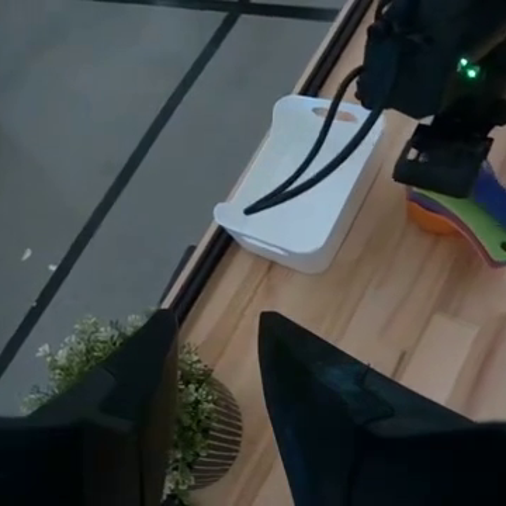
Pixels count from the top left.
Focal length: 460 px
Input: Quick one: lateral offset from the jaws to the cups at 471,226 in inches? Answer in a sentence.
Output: With respect to the gripper tips, the lateral displacement of the cups at 471,226 is 10.3 in to the right.
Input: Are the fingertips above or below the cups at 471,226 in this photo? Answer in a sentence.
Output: In the photo, the fingertips are below the cups at 471,226.
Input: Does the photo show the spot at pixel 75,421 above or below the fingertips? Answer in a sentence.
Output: The spot at pixel 75,421 appears below the fingertips in the photo.
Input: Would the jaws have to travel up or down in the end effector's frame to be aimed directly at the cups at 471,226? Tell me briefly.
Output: It's down in the gripper's frame.
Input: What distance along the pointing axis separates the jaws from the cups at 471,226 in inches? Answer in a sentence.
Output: The forward offset of the cups at 471,226 from the gripper's fingertips along the approach axis is 12.6 in.
